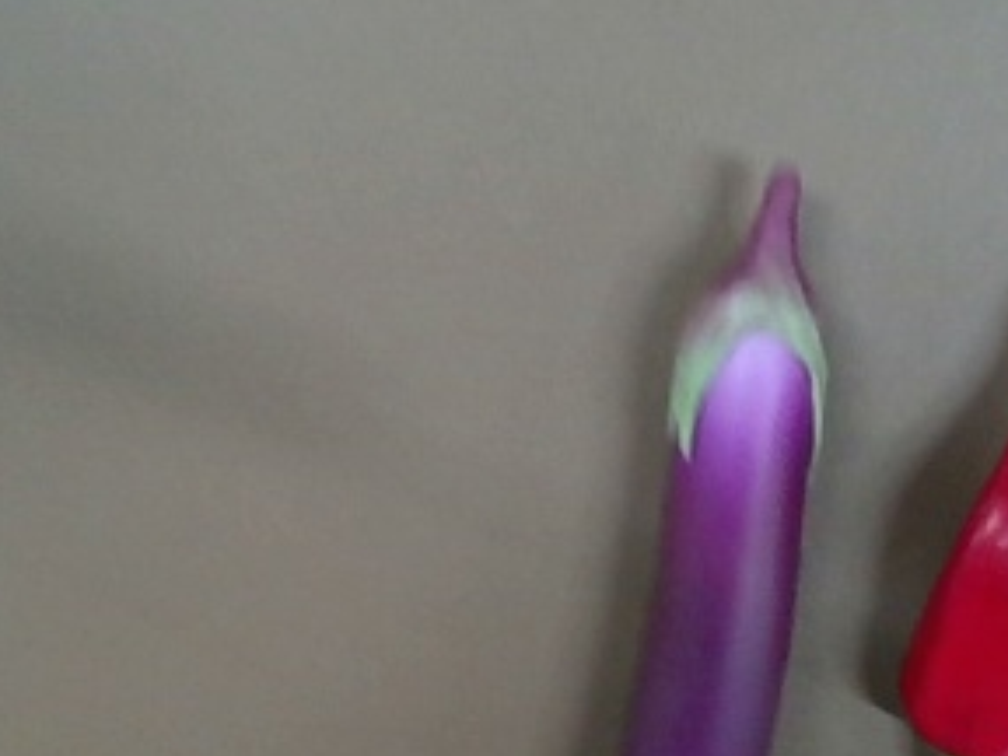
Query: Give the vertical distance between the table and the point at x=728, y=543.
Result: ~3.5 cm
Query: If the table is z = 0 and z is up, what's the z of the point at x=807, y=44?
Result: ~0.0 cm
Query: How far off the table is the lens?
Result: ~36.4 cm
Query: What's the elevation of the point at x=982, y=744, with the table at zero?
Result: ~2.9 cm
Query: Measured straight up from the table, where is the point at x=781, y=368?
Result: ~3.6 cm
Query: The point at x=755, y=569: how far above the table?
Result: ~3.5 cm
